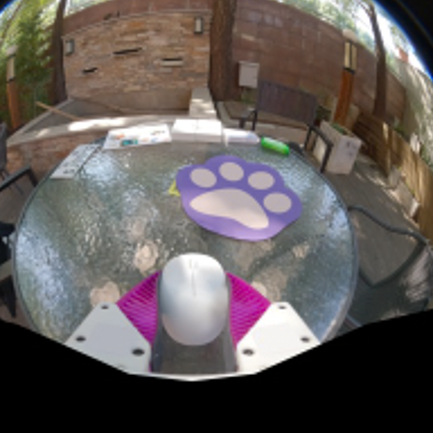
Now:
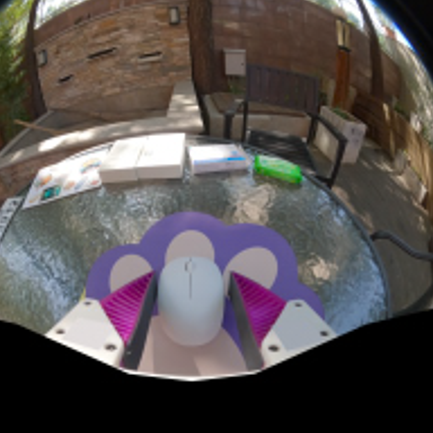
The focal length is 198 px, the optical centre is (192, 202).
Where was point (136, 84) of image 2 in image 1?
[156, 85]
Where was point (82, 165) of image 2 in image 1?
[150, 130]
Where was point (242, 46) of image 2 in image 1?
[257, 60]
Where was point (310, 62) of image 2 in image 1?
[317, 80]
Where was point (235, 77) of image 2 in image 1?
[247, 89]
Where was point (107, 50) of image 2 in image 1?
[133, 49]
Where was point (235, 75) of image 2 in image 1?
[247, 87]
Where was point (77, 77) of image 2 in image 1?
[102, 71]
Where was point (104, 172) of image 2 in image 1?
[175, 133]
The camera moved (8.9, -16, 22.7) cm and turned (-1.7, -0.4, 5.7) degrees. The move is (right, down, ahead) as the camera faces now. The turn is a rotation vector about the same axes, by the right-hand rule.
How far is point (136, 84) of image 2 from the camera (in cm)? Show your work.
In image 1: (156, 85)
Lens distortion: too large to triangulate
Estimated depth ≈ 247.9 cm
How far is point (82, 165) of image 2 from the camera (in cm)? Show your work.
In image 1: (150, 130)
Lens distortion: too large to triangulate
Estimated depth ≈ 39.6 cm
